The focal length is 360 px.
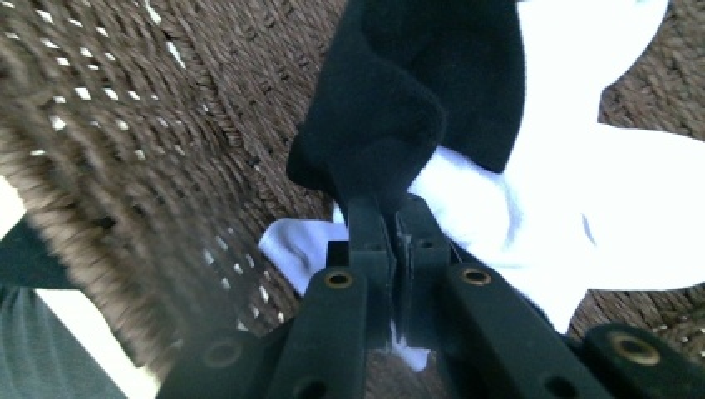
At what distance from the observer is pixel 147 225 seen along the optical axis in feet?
0.35

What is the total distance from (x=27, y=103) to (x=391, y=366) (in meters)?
0.20

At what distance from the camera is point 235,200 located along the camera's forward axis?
16.2 centimetres

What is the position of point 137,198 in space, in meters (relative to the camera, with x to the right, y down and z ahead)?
(-0.064, 0.000, 0.107)

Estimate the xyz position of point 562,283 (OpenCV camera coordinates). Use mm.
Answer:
(102, 41, 173)

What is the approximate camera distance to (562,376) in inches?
1.86

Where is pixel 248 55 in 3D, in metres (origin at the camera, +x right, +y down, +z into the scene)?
(-0.051, -0.071, 0.179)

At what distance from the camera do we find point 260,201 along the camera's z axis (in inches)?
7.32

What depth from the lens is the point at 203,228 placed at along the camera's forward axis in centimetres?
13.0

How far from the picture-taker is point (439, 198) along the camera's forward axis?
0.16 metres

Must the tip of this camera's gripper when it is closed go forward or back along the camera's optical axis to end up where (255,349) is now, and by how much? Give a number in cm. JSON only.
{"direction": "back", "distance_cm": 5.6}

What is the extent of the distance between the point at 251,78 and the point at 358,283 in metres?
0.14

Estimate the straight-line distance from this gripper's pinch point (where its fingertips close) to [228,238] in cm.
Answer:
6.4

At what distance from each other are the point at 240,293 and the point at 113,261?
47 millimetres

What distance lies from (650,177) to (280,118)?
0.582 feet

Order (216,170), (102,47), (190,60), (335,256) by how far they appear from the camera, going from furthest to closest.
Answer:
(190,60) → (216,170) → (102,47) → (335,256)

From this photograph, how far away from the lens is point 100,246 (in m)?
0.09

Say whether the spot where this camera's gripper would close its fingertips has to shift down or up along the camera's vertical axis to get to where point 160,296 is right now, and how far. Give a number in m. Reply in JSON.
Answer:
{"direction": "down", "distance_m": 0.020}

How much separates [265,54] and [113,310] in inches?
5.34

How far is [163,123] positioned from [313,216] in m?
0.09

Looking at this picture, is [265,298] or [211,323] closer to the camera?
[211,323]

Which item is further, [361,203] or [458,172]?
[458,172]

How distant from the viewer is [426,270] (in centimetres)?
8.0

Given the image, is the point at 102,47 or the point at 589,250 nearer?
the point at 102,47

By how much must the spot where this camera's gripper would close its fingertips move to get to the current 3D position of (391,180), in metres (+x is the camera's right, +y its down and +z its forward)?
(0.004, -0.013, 0.004)

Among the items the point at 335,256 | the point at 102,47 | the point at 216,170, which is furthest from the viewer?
the point at 216,170

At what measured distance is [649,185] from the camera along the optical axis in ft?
0.54
